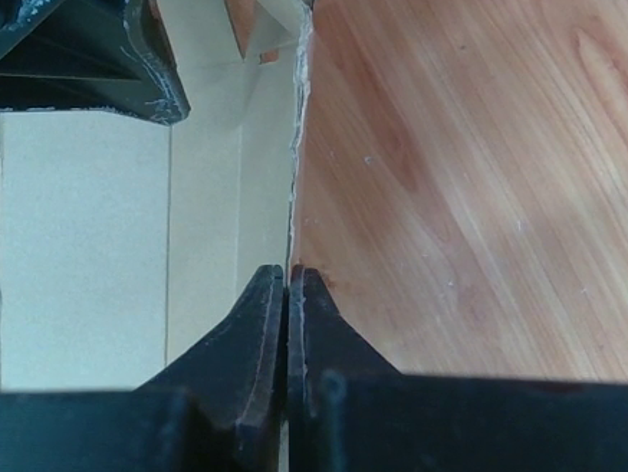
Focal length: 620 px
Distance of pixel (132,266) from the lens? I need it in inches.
Maybe 11.7 in.
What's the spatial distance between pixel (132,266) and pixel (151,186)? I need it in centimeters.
4.1 cm
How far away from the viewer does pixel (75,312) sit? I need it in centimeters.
30.2 cm, roughly.
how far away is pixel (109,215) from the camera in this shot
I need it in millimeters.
Roughly 292 mm from the viewpoint.
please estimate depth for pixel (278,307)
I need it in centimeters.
Roughly 11.3 cm.
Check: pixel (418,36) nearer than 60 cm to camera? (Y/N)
Y
